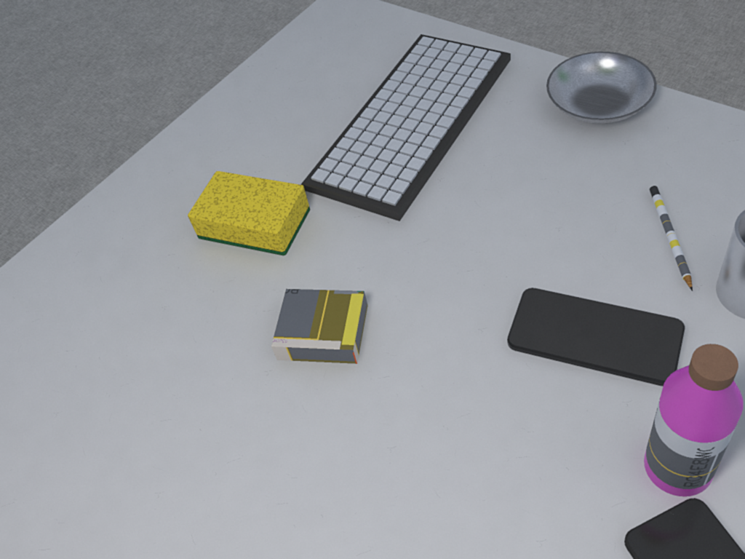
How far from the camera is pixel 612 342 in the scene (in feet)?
2.448

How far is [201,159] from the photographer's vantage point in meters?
1.001

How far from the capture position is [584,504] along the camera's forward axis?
66.5cm

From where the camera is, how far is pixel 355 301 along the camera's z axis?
796 mm

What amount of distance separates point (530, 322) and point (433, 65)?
40.8 cm

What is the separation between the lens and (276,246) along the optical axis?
2.857 feet

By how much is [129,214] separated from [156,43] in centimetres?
158.6

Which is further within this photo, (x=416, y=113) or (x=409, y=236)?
(x=416, y=113)

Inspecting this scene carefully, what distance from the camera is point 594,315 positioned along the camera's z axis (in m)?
0.767

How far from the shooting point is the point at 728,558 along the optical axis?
0.614m

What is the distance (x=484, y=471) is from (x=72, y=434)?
397 millimetres

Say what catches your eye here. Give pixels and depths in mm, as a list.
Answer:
- pen (671, 236): 812 mm
- bowl (601, 86): 973 mm

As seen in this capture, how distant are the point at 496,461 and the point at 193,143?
1.878ft

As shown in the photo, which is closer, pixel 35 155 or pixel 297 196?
pixel 297 196

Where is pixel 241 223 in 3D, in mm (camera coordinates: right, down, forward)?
(-141, -61, 867)

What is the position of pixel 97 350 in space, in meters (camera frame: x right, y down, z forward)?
(-0.287, 0.074, 0.838)

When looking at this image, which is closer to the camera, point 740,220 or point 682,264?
point 740,220

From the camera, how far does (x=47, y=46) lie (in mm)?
2452
